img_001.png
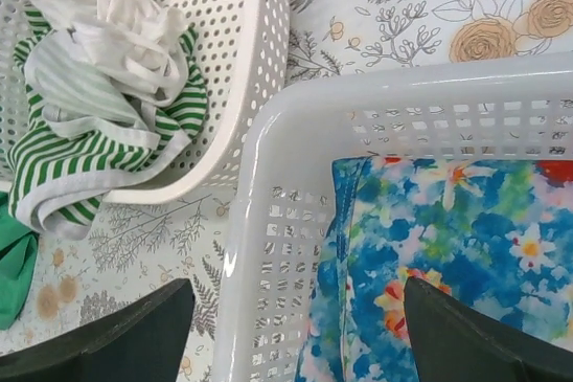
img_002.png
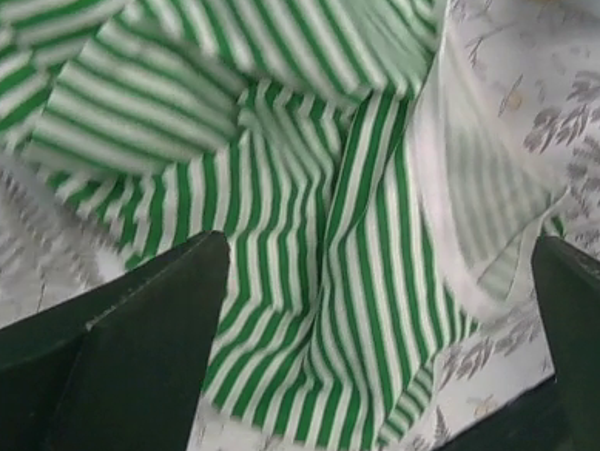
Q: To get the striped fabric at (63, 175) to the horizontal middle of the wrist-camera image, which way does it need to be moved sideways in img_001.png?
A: Right
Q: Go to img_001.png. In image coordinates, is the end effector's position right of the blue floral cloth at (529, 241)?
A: No
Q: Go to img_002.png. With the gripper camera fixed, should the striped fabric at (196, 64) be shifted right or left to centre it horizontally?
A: Right
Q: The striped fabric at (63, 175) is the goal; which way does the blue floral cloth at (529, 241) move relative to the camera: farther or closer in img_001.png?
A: Farther
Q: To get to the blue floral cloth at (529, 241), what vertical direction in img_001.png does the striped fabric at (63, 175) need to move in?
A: Down
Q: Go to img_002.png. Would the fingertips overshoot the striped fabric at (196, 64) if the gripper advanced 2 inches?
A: No
